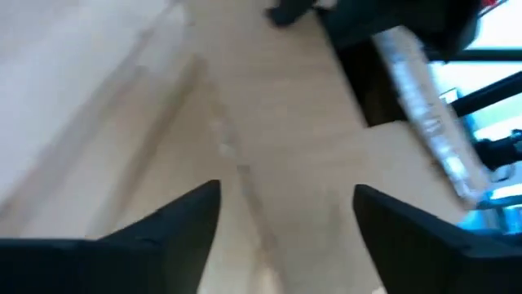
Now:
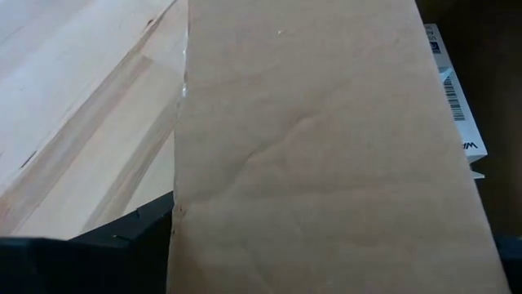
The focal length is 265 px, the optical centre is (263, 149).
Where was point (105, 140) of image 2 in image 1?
[109, 141]
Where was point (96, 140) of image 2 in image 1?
[101, 140]
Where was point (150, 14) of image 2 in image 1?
[141, 27]
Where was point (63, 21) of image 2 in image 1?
[58, 18]
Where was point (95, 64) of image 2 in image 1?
[94, 68]
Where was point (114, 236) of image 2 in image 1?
on the gripper
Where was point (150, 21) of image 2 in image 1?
[141, 34]
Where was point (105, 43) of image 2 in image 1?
[102, 48]
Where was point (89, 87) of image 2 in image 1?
[90, 89]
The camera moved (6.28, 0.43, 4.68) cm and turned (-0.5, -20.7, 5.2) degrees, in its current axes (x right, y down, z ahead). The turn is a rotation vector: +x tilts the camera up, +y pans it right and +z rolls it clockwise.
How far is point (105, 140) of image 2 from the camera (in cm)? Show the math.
In image 1: (109, 141)
Lens distortion: small
Without the rotation = (109, 141) rotated by (0.5, 20.7, -5.2) degrees = (219, 148)
Shift in x = 219 - 105 = 114 px
Pixels from centre = 219 - 263 = -44 px
Depth = (focal length * move right - pixels from centre * move ahead) / shift = (265 * 6.28 - (-44) * 4.68) / 114 = (1664.2 - (-205.92)) / 114 = 1870.12 / 114 = 16.4 cm
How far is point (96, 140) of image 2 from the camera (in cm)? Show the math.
In image 1: (101, 140)
Lens distortion: small
Without the rotation = (101, 140) rotated by (0.5, 20.7, -5.2) degrees = (212, 148)
Shift in x = 212 - 96 = 116 px
Pixels from centre = 212 - 263 = -51 px
Depth = (focal length * move right - pixels from centre * move ahead) / shift = (265 * 6.28 - (-51) * 4.68) / 116 = (1664.2 - (-238.68)) / 116 = 1902.88 / 116 = 16.4 cm
